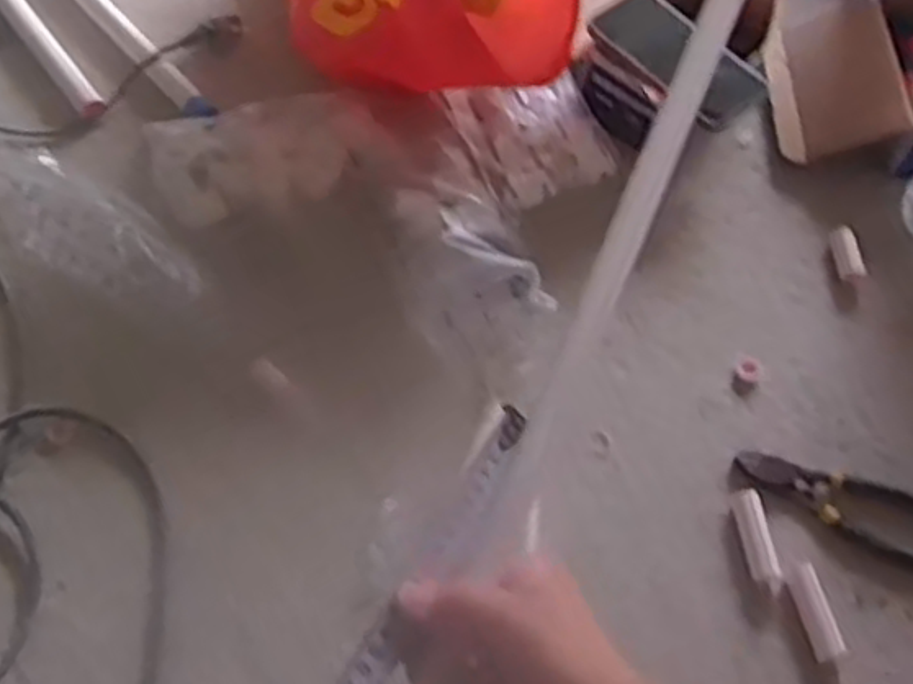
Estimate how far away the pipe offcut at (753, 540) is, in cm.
74.4
